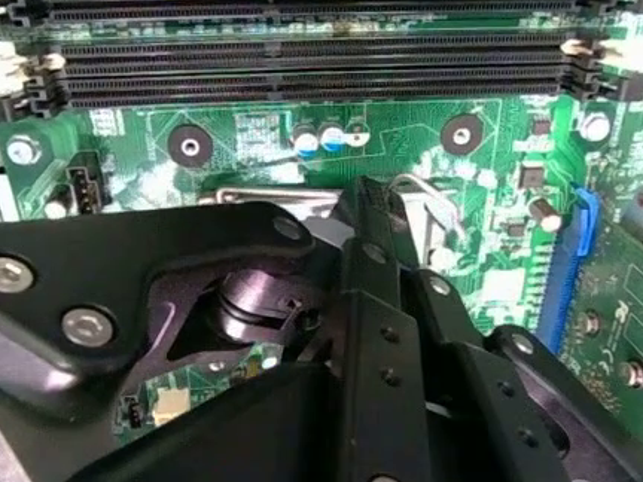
What's nearer the camera in this picture, the point at [433, 143] or the point at [640, 61]?
The point at [640, 61], by the look of it.
What's the 3D distance the point at [215, 383] to the point at [619, 476]?
roughly 13.5 centimeters
Q: distance between the point at [487, 323] and the point at [0, 323]?
I get 16.4 centimeters.
Quick one: depth of the point at [215, 383]?
Looks like 20.0 centimeters.
3.5 centimeters: is the point at [0, 323] farther than that from the camera? Return a boolean.
true
Which is the far one, the point at [487, 323] or the point at [619, 476]?
The point at [487, 323].
Is the point at [232, 469] more distant from the camera than 10 centimeters? Return a boolean.
false
